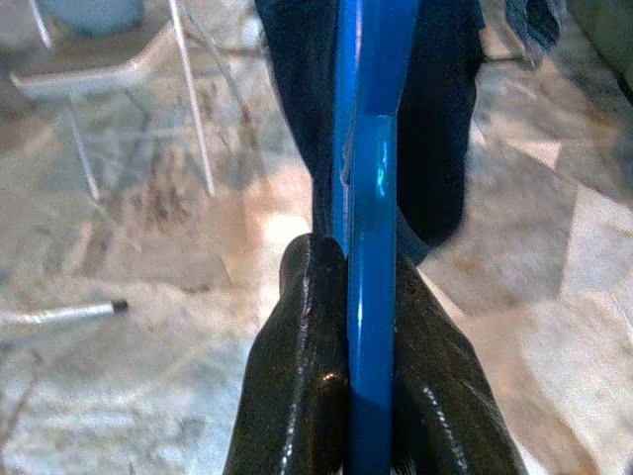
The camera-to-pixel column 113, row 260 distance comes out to 1.043m.
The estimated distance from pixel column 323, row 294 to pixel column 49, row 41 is 1.257m.
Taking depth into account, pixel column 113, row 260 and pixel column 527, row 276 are 0.992m apart.
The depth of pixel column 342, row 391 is 0.058m.
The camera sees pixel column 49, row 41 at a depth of 1.004m.
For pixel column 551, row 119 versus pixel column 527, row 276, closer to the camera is pixel column 527, row 276.
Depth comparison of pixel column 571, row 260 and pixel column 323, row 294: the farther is pixel column 571, row 260.
